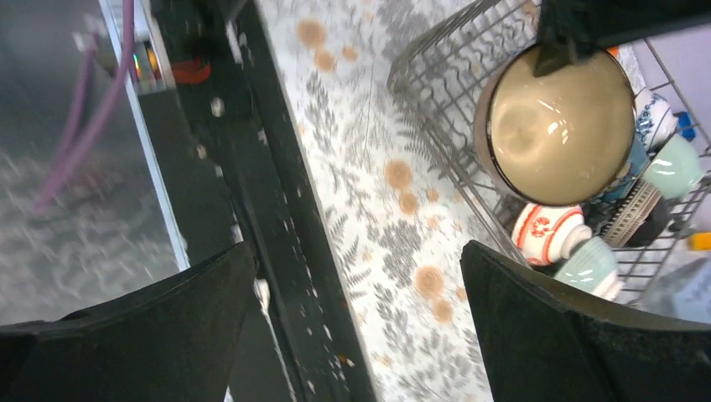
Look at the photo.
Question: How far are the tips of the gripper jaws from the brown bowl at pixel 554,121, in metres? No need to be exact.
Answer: About 0.27 metres.

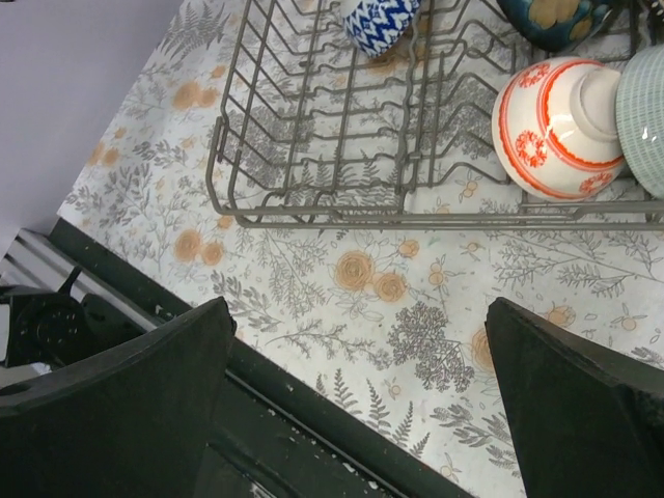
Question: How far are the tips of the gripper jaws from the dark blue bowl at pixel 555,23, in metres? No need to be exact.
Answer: About 0.32 metres.

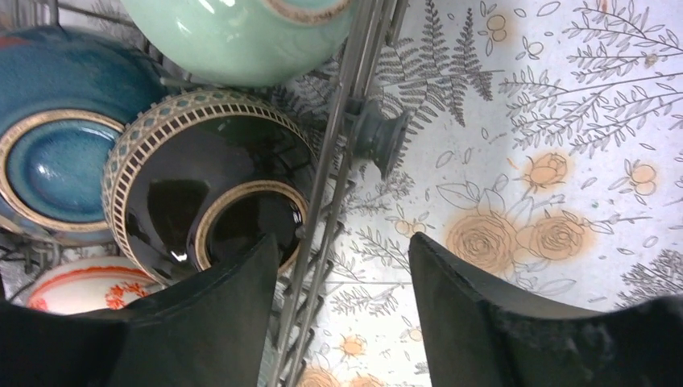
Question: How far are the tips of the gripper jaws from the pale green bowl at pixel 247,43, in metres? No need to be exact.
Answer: About 0.09 metres.

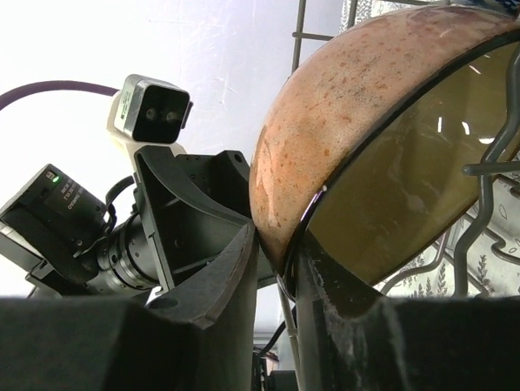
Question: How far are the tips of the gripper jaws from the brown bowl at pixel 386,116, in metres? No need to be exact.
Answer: About 0.07 metres.

